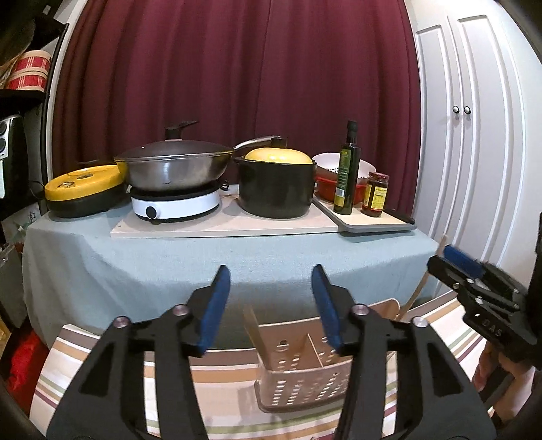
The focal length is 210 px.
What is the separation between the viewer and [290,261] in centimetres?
42.8

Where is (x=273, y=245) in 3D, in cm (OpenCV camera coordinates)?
(0.6, 5.8, 45.4)

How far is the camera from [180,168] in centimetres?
39.6

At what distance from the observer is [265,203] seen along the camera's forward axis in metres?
0.53

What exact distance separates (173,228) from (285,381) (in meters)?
0.39

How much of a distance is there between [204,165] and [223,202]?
0.19m

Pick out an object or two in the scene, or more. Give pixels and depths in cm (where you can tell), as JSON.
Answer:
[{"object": "oil bottle", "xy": [347, 173], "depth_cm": 52.6}, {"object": "leaning stick", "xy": [422, 281]}, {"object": "lidded wok", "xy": [173, 166], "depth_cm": 38.5}, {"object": "grey cloth", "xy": [169, 257], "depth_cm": 38.4}, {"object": "beige perforated utensil caddy", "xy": [301, 372], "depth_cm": 14.6}, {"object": "black pot", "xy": [276, 190], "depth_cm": 50.8}]

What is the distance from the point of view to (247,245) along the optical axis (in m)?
0.44

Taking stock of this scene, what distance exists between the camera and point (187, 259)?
393mm

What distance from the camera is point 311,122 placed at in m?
0.81

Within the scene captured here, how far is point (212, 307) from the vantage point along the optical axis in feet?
0.29

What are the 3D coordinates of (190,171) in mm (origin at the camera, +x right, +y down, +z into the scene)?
(-172, -103, 416)

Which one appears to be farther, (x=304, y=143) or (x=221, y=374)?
(x=304, y=143)

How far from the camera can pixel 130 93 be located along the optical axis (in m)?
0.58

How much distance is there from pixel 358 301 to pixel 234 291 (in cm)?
30.6

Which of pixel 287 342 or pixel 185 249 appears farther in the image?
pixel 185 249

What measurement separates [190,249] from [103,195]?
289 mm

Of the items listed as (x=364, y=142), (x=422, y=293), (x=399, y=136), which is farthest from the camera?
(x=364, y=142)
